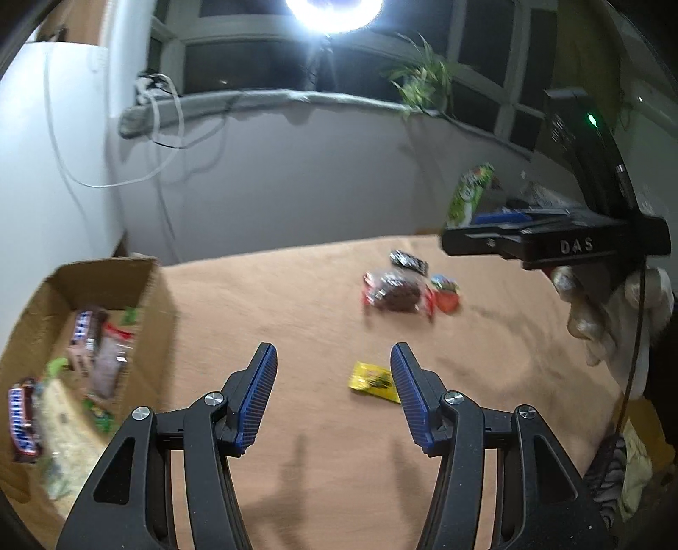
distance camera the orange wedge-shaped cup @ (447, 296)
[cm] 26.8
distance camera the black-and-white packet @ (409, 260)
[cm] 31.9
distance camera point (120, 242)
[cm] 53.6
distance camera the green snack box @ (469, 193)
[cm] 80.5
distance camera the cardboard box @ (156, 296)
[cm] 16.9
distance camera point (519, 126)
[cm] 139.8
Camera-to-yellow candy packet @ (373, 381) range? [cm] 18.8
